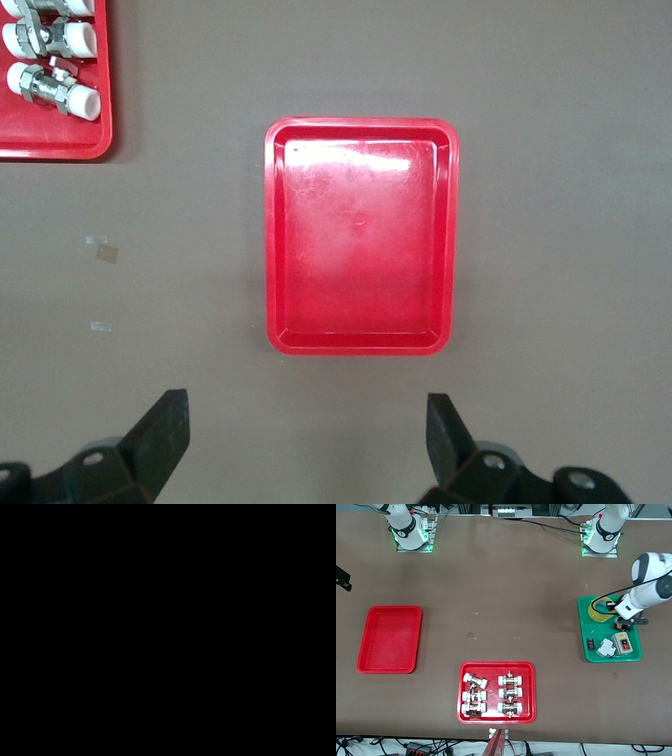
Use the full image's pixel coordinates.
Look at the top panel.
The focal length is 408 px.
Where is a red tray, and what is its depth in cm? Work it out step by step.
Location: (360, 236)
Edges: (361, 117), (361, 355)
Span in the image = 355 - 117 = 238 px
Real span ≈ 33.1 cm
Depth = focal length × real span / span in the image = 408 × 33.1 / 238 = 56.7 cm
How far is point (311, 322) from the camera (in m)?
0.608
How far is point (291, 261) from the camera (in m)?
0.595
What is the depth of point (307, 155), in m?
0.576
